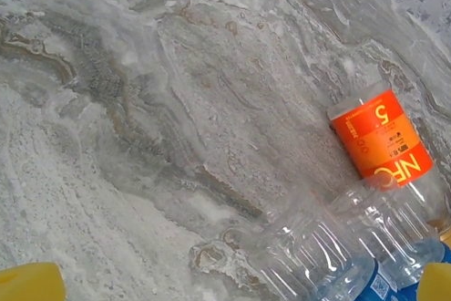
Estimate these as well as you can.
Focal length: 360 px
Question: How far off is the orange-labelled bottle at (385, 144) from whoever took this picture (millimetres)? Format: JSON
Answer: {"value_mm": 295}

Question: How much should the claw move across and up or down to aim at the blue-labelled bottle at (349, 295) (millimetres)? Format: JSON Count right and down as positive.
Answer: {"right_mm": 71, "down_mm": 110}

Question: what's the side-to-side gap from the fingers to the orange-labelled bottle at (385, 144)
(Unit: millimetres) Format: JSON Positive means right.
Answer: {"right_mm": 121}

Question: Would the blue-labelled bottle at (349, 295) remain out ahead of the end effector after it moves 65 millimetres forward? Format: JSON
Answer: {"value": true}

